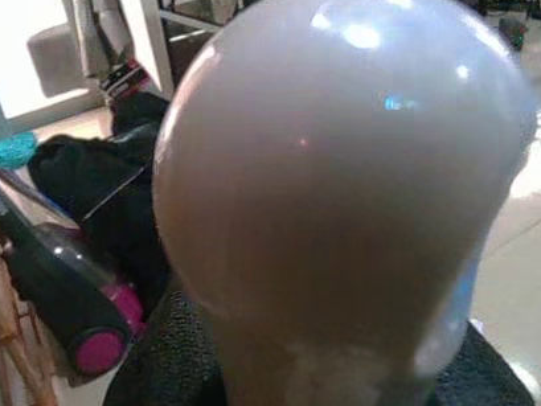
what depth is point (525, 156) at Approximately 6.0 cm.
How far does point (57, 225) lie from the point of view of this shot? 93.9 cm or so.
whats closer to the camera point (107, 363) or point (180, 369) Point (180, 369) is closest.
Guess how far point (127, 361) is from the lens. It's roughly 6.9 cm from the lens.
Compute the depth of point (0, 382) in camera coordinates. Looks like 98.1 cm.
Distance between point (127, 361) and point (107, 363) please Just about 98.4 cm.
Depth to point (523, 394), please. Roughly 6.9 cm.
